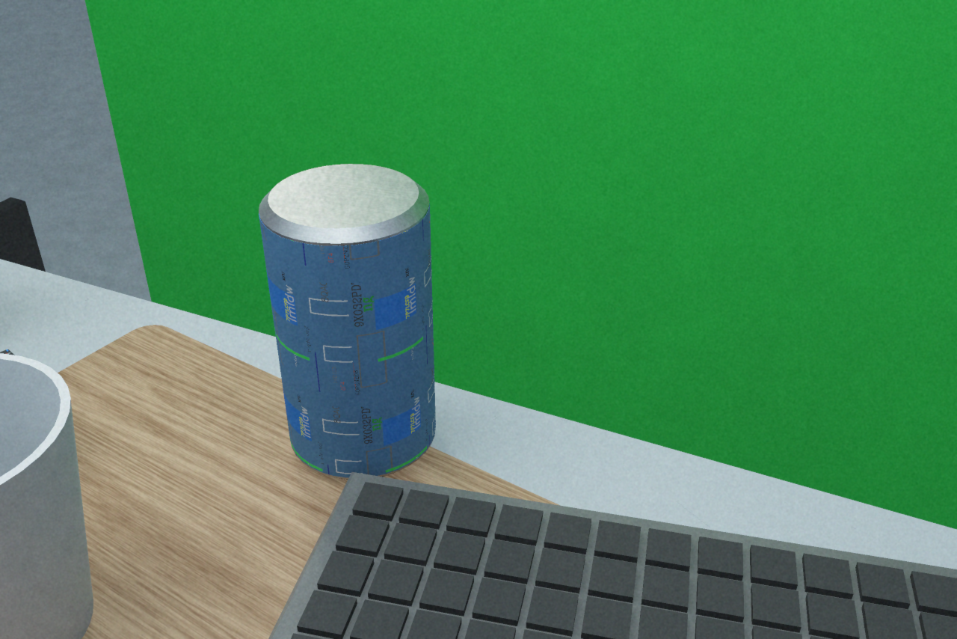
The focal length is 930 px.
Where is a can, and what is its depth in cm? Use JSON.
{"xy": [353, 316], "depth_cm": 35.1}
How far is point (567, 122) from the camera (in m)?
0.672
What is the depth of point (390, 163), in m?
0.756
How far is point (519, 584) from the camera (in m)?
0.331
